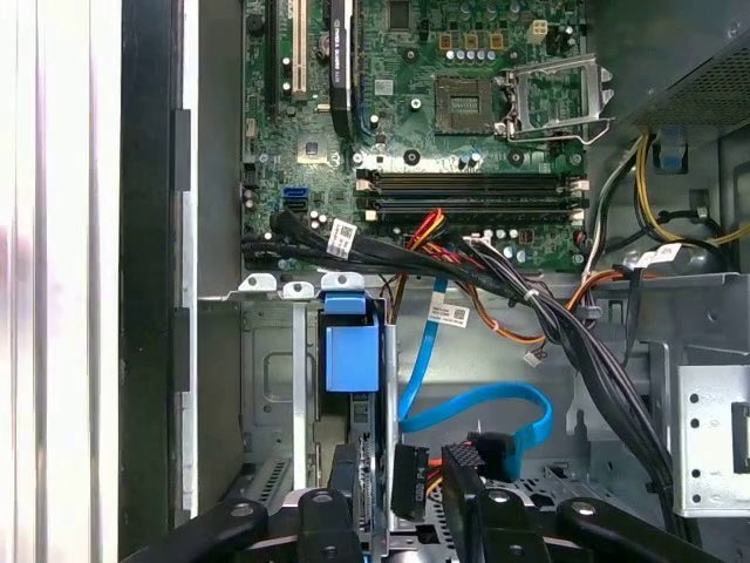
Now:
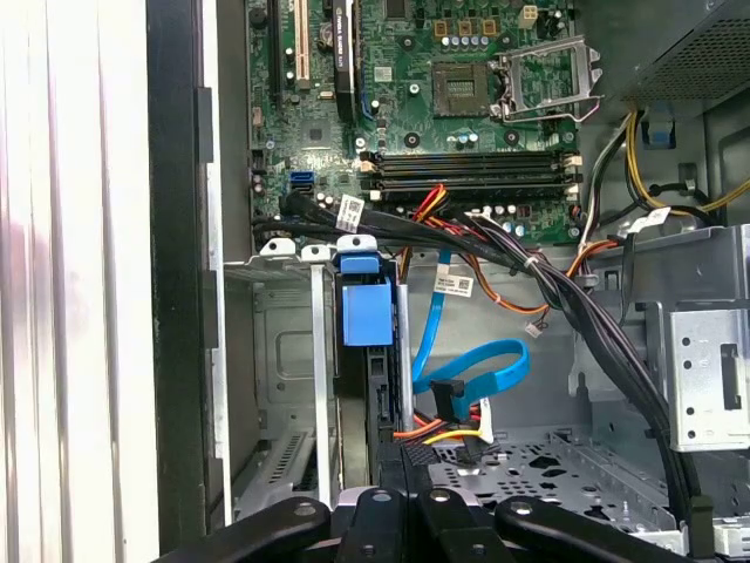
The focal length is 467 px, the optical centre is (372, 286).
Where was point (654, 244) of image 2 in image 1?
[663, 283]
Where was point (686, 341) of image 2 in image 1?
[694, 398]
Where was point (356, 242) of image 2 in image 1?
[342, 280]
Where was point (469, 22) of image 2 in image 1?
[475, 36]
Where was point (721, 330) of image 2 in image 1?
[732, 386]
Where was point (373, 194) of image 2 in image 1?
[368, 214]
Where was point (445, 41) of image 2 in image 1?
[450, 55]
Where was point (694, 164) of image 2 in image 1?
[706, 191]
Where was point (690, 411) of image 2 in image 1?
[696, 473]
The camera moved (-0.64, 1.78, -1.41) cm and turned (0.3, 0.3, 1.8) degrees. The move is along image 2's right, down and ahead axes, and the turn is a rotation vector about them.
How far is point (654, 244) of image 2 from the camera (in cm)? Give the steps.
In image 1: (663, 283)
Lens distortion: small
Without the rotation = (663, 283) rotated by (-0.3, -0.3, -1.8) degrees = (659, 276)
Disparity in y = 276 - 244 = 32 px
Pixels from centre = 276 - 286 = -10 px
Depth = (focal length × move down - pixels from centre × move ahead) / disparity = (467 × 1.78 - (-10) × (-1.41)) / 32 = (831.26 - 14.1) / 32 = 817.16 / 32 = 25.5 cm
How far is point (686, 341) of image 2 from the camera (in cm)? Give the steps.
In image 1: (694, 398)
Lens distortion: small
Without the rotation = (694, 398) rotated by (-0.3, -0.3, -1.8) degrees = (694, 390)
Disparity in y = 390 - 341 = 49 px
Pixels from centre = 390 - 286 = 104 px
Depth = (focal length × move down - pixels from centre × move ahead) / disparity = (467 × 1.78 - 104 × (-1.41)) / 49 = (831.26 - (-146.64)) / 49 = 977.9 / 49 = 20.0 cm
